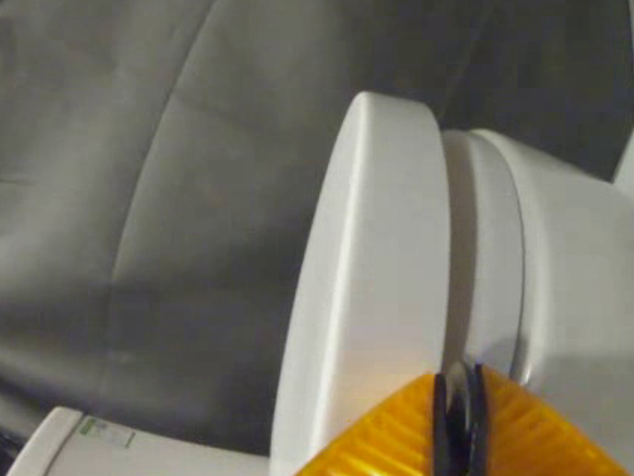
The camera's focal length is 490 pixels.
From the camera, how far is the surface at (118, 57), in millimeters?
That's 631 mm.
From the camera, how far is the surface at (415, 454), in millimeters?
That's 101 mm.
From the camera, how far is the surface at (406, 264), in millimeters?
That's 149 mm.
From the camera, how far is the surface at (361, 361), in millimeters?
That's 141 mm.
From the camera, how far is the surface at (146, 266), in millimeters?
That's 730 mm.
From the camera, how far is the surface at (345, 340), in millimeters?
That's 143 mm.
